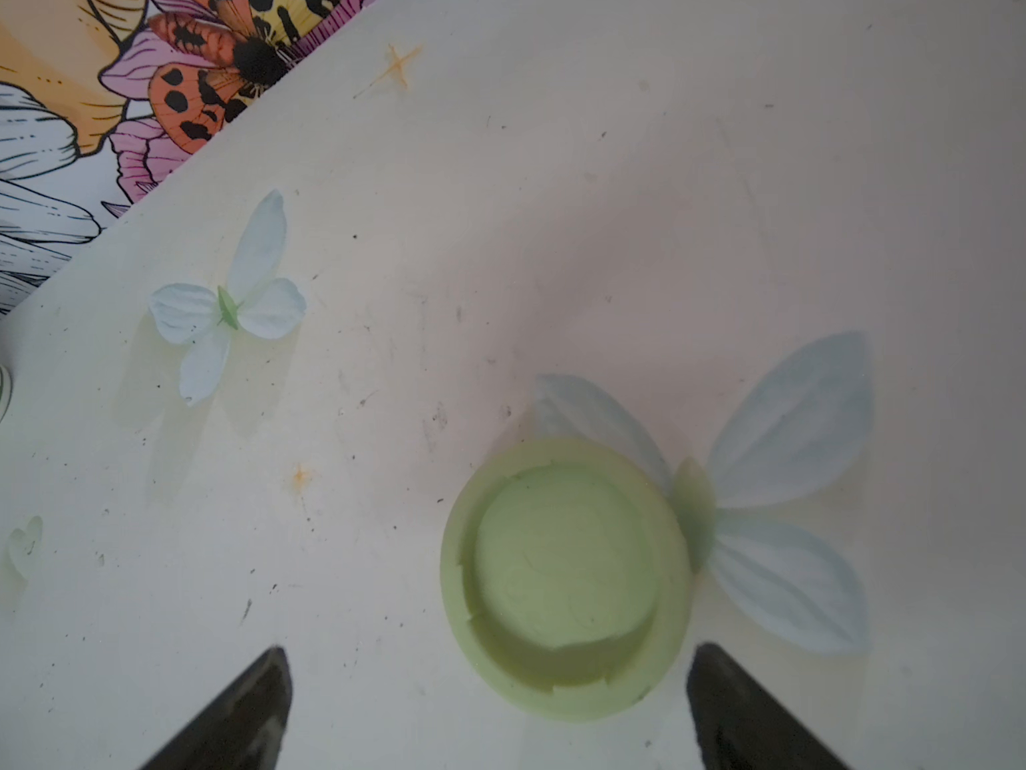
- If you packed items into a bag while scanning the picture left to right, would the printed butterfly go in after the pale green round lid?
- No.
- Suppose the camera were aimed squarely at the pale green round lid. Which way, right or left, should it pan to center the printed butterfly?
- Left.
- For an observer way out past the printed butterfly and the pale green round lid, facing the camera, which would be the foreground object, the printed butterfly or the pale green round lid?
- The printed butterfly.
- Is it correct to say that the pale green round lid sits nearer to the camera than the printed butterfly?
- Yes.
